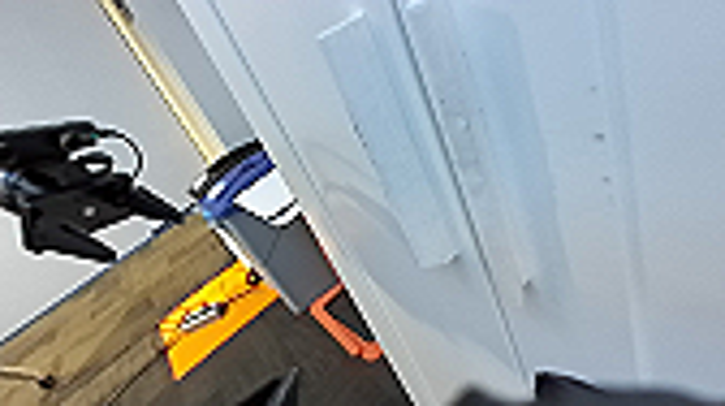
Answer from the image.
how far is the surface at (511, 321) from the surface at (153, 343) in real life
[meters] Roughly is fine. 2.06 meters.
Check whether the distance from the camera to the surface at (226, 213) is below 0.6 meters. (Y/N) N.
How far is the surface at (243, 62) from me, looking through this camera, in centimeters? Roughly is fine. 45 centimeters.
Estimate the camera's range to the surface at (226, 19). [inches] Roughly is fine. 16 inches.
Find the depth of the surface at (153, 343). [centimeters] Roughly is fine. 191 centimeters.
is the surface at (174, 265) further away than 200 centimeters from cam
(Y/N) Y.
